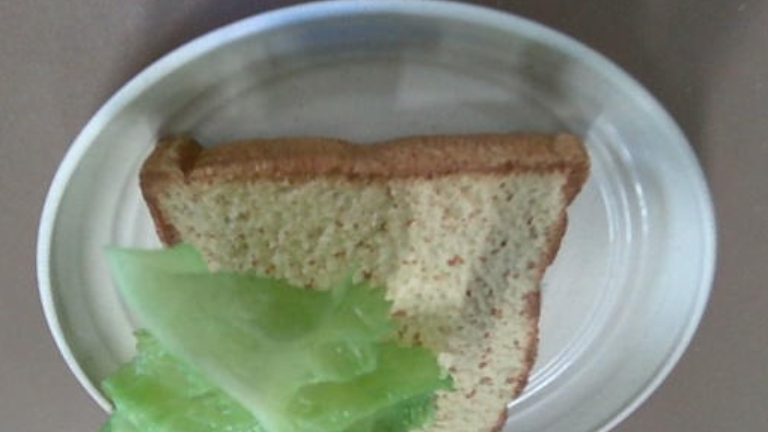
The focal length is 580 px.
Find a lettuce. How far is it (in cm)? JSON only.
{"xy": [282, 383], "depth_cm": 16.0}
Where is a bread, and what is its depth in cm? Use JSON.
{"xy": [449, 222], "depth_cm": 16.2}
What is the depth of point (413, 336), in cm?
18.9
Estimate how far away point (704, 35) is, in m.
0.15
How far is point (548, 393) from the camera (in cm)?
22.8
